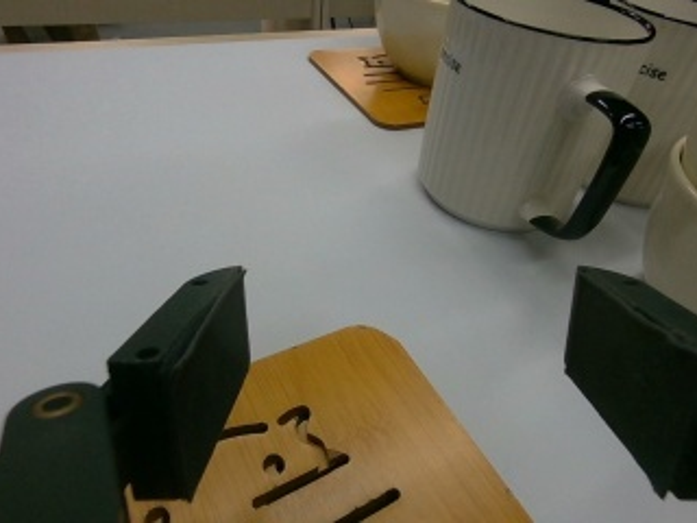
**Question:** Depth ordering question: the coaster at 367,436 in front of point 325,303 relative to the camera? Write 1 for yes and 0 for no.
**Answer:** 1

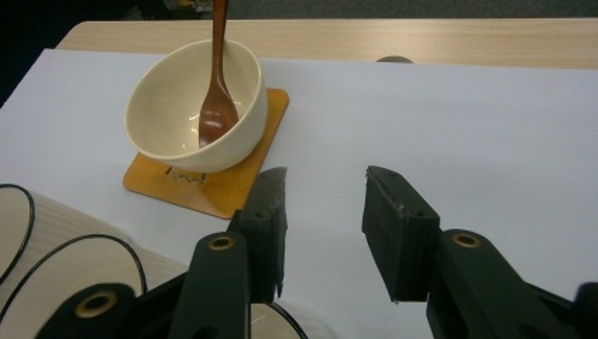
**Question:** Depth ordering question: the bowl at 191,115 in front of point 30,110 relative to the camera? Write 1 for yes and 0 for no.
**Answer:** 1

